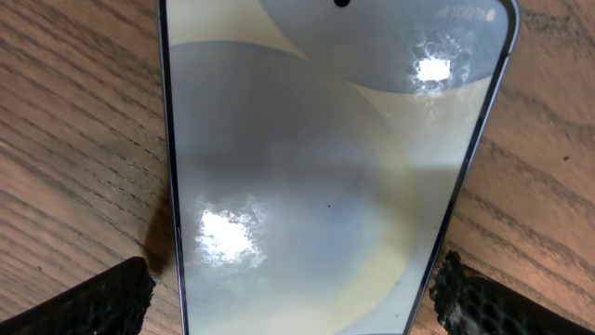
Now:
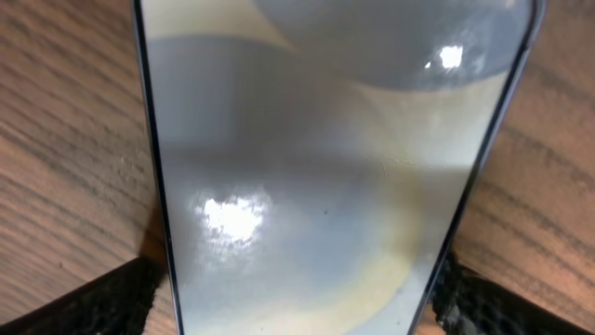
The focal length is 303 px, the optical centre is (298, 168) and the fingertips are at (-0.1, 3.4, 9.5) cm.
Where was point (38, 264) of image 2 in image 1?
[17, 267]
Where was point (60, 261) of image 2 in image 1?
[39, 265]
